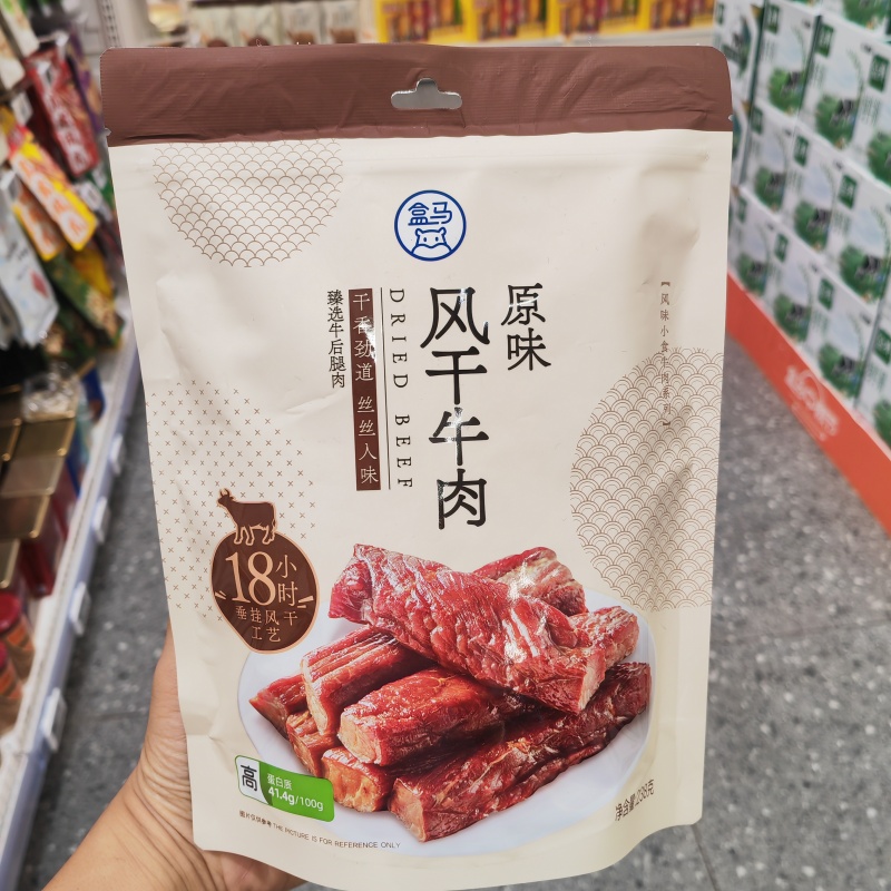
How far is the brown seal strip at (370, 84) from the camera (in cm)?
30.6
